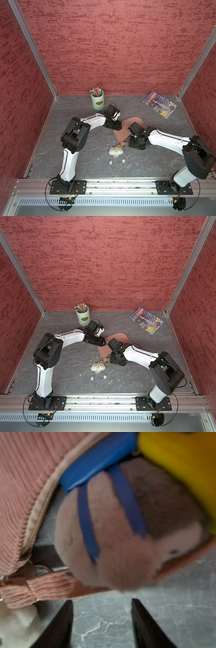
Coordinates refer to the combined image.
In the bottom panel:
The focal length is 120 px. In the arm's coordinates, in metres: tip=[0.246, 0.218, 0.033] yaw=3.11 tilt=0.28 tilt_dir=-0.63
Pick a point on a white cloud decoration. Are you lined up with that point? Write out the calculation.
White cloud decoration: at (1, 626)
Spot straight below the gripper: (107, 586)
Offset right in the picture ≈ -0.099 m
Offset up in the picture ≈ -0.037 m
Picture right, in the arm's axes = (cos(yaw), sin(yaw)) = (cos(3.11), sin(3.11)) = (-1.000, 0.032)
Picture up, in the arm's axes = (-sin(yaw), cos(yaw)) = (-0.032, -1.000)
Move = offset right * picture right + offset up * picture up = -0.099 * (-1.000, 0.032) + (-0.037) * (-0.032, -1.000) = (0.100, 0.034) m
New position = tip + move = (0.246, 0.218) + (0.100, 0.034) = (0.346, 0.252) m
Length of the move = sqrt(0.100^2 + 0.034^2) = 0.106 m
Lined up (within 0.02 m)? 0.106 >= 0.02, so no
